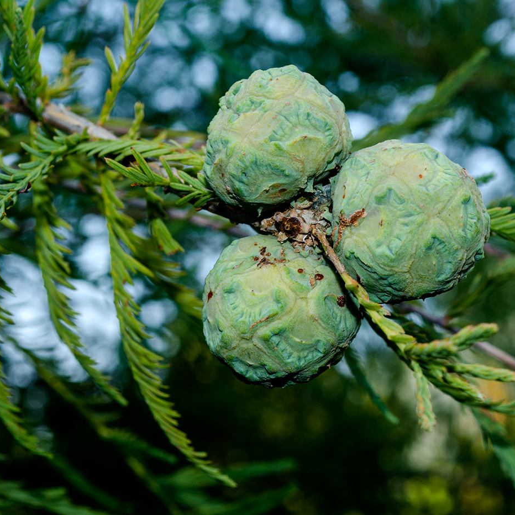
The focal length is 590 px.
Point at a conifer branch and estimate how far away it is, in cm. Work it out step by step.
Pixel: (135, 329)
Opposite edges: (100, 173), (220, 481)
Apparent size = sqrt((220 - 100)^2 + (481 - 173)^2) = 331 px
True size ≈ 6.3 cm
Depth = focal length * true size / apparent size = 590 * 6.3 / 331 = 11.2 cm
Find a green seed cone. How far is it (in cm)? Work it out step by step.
Pixel: (407, 221)
Opposite edges: (361, 150), (451, 287)
Apparent size = sqrt((451 - 361)^2 + (287 - 150)^2) = 164 px
True size ≈ 2.5 cm
Depth = focal length * true size / apparent size = 590 * 2.5 / 164 = 9.0 cm
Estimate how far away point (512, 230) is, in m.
0.109
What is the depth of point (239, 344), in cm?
9.4
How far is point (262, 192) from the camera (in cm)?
9.4
